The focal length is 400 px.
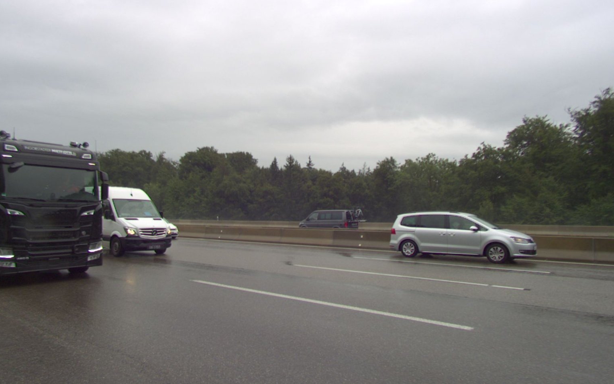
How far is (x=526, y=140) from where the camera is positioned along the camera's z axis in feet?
257

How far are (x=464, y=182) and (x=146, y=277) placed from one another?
67.2 metres

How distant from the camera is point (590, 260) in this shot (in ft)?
46.8

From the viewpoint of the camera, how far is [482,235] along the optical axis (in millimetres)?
13609

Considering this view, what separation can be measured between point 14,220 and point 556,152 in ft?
255

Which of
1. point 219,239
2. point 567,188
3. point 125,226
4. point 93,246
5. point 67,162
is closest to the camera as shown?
point 67,162

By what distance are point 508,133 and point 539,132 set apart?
6173mm

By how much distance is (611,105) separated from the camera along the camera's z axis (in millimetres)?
65423

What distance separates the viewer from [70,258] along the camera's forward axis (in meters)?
8.90

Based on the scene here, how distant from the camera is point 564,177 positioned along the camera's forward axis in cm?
7101

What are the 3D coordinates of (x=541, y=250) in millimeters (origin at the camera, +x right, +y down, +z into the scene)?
(8441, 2063, 15225)

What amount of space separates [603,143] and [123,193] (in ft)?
238

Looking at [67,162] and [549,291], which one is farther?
[67,162]

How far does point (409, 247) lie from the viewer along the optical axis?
1501cm

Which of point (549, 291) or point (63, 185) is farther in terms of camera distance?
point (63, 185)

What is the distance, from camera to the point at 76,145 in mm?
9476

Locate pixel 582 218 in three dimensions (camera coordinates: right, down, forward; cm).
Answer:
(3815, 365, 5904)

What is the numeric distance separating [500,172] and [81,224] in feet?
229

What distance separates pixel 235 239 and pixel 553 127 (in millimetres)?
68117

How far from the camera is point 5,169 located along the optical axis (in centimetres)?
960

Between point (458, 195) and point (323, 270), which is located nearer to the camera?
point (323, 270)

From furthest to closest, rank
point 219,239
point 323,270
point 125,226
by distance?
point 219,239 > point 125,226 > point 323,270

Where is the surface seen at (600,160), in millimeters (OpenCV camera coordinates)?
(44969, -4651, 66020)
